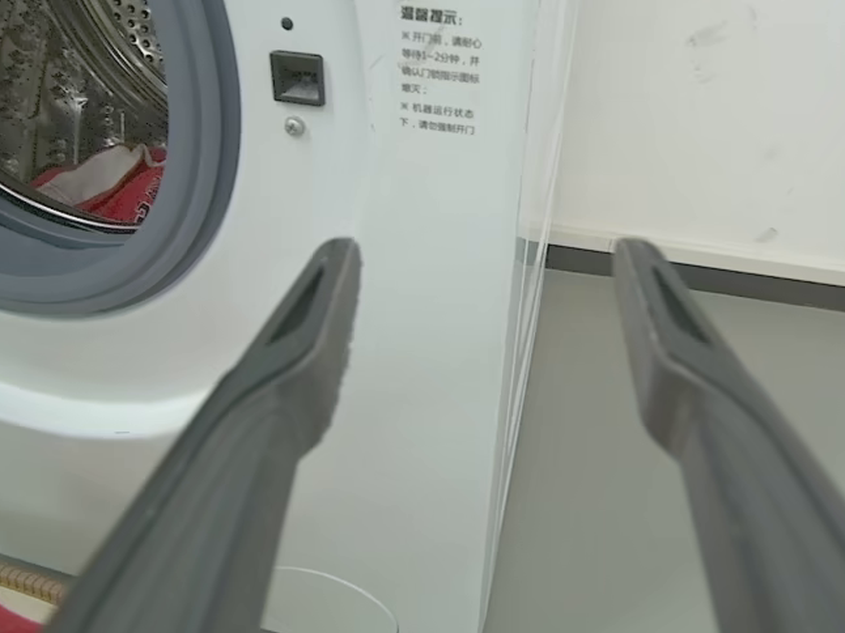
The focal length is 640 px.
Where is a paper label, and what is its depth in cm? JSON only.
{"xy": [442, 79], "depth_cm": 24.1}
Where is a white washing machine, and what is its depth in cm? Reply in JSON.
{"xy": [110, 26], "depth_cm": 65.9}
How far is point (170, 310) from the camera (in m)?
0.36
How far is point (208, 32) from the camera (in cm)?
27.0
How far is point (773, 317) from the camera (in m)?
0.92
